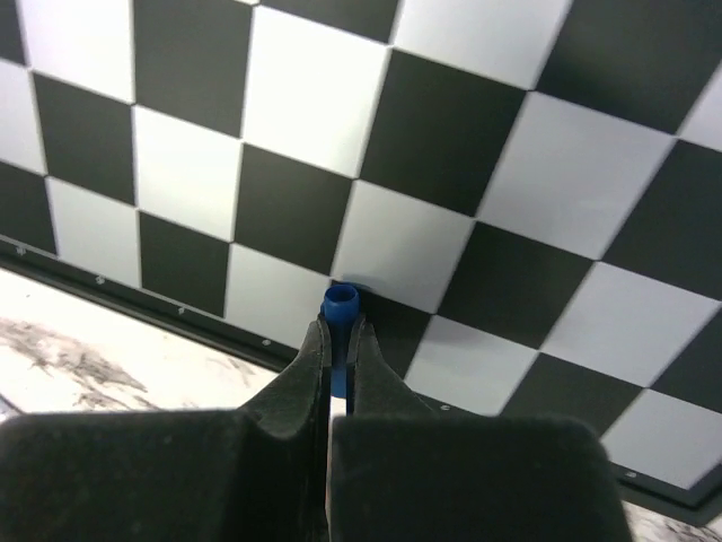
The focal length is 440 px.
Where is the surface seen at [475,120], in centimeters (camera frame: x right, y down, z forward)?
(2.8, -3.9, 11.1)

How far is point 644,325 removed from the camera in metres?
0.128

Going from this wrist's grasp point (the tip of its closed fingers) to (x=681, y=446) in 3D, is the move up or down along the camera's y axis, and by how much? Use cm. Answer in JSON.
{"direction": "down", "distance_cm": 3.9}

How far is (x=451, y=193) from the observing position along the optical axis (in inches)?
4.81

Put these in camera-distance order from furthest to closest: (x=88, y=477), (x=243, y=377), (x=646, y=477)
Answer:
1. (x=243, y=377)
2. (x=646, y=477)
3. (x=88, y=477)

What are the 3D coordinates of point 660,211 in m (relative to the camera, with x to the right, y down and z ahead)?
(0.076, -0.016, 0.112)

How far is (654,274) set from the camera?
0.120 meters

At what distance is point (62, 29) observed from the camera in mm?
125

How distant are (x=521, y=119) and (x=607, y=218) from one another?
0.115 ft

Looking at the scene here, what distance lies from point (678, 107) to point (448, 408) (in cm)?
11.5

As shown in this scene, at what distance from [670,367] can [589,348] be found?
0.080 feet

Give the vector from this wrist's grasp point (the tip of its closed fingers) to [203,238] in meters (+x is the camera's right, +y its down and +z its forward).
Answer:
(-0.048, -0.031, 0.001)

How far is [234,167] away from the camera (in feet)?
0.439

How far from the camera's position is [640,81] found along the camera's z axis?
0.325 feet

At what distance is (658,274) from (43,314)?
267 millimetres

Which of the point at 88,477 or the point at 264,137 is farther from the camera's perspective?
the point at 264,137

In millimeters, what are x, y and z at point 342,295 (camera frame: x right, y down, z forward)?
(-7, 7, 141)

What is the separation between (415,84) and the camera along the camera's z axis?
11.0 centimetres

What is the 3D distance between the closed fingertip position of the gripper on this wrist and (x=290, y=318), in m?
0.023

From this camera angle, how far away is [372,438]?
0.031 m

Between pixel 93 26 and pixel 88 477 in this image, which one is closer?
pixel 88 477

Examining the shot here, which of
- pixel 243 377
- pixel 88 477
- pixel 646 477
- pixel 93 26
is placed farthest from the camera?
pixel 243 377

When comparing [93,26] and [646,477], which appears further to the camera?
[646,477]

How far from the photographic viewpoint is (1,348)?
0.814 feet

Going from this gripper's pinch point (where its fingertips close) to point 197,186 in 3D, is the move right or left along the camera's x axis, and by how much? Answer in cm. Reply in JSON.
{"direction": "left", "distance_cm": 4.7}

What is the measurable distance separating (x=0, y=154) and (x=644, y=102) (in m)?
0.199

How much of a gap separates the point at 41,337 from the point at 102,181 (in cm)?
13.7
